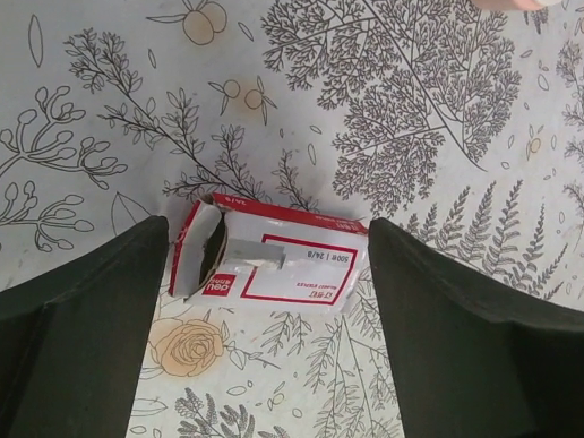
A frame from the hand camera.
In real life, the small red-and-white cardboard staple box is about 0.07 m long.
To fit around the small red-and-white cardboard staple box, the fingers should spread 0.04 m.
